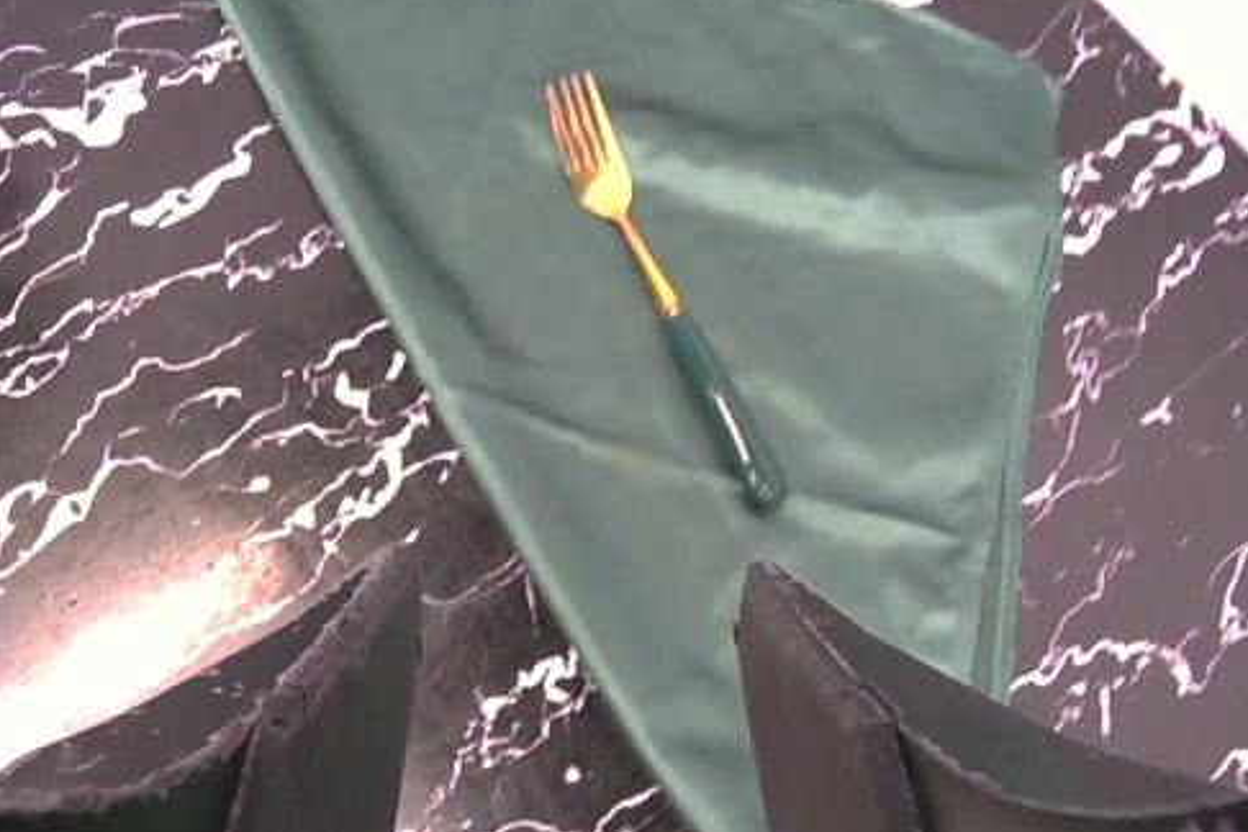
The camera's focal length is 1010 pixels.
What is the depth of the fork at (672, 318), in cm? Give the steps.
Actual size ≈ 20.3 cm
Edge pixels: (557, 81), (766, 510)
Size in pixels = √((766 - 557)² + (510 - 81)²) = 477 px
Depth = focal length · actual size / size in pixels = 1010 · 20.3 / 477 = 43.0 cm
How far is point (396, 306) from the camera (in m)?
0.391
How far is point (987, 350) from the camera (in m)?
0.415
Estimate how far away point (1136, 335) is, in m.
0.426
